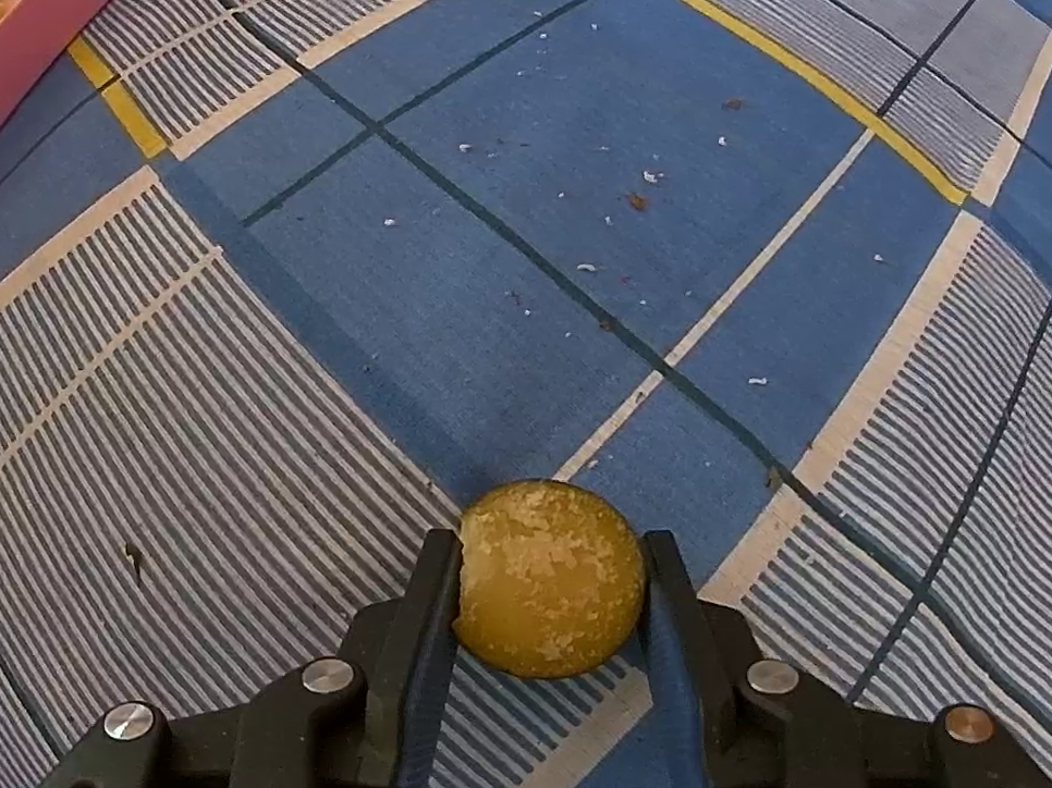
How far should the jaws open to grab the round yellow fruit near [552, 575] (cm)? 2.9
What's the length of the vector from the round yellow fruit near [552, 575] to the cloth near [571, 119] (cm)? 12.0
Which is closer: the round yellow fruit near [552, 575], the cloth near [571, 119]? round yellow fruit
